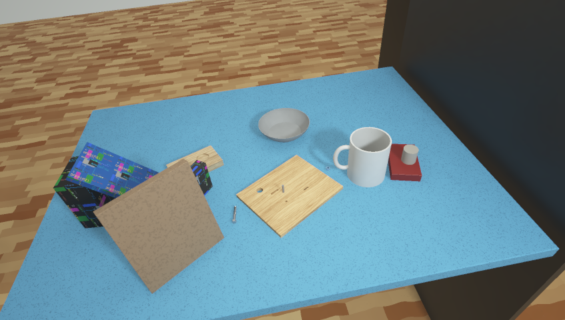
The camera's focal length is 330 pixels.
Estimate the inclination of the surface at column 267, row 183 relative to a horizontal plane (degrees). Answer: 0 degrees
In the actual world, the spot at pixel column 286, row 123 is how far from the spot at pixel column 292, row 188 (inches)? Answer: 10.4 in
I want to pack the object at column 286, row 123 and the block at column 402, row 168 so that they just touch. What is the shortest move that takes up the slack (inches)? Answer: 8.4 in
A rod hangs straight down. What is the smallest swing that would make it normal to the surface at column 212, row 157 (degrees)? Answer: 1 degree
